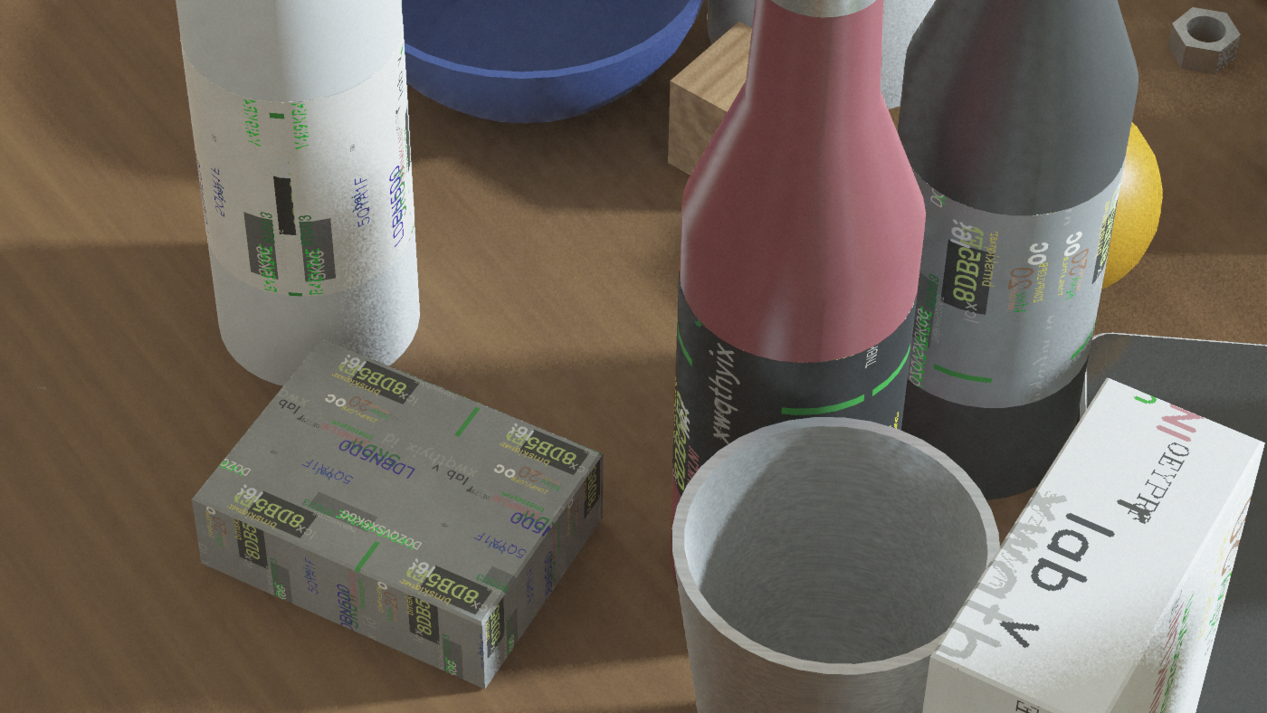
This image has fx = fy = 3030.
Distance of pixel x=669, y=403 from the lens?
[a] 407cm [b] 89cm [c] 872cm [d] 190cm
b
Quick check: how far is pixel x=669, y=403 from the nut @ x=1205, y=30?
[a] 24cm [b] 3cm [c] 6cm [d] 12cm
a
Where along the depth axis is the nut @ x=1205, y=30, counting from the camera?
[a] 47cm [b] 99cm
b
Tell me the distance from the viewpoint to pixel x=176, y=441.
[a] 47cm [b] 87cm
b
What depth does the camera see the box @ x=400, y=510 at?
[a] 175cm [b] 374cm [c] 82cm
c
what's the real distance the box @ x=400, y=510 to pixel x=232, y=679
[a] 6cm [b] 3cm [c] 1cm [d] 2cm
a
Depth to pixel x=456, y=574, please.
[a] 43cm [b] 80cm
b
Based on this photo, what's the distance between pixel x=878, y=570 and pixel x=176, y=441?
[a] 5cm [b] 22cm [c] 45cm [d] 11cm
b
